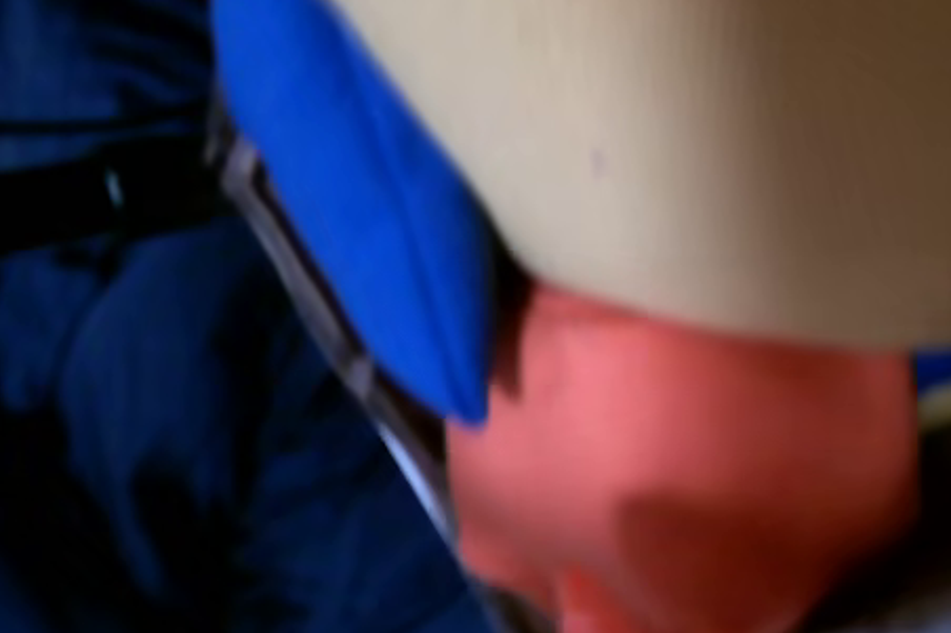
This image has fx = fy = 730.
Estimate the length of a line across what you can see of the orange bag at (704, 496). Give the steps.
True span ~ 6.9 cm
Endpoints: (449, 447), (895, 534)
Apparent span = sqrt((895 - 449)**2 + (534 - 447)**2) = 454 px
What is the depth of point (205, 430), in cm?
42.2
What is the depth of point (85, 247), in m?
0.514
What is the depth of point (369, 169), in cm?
10.3
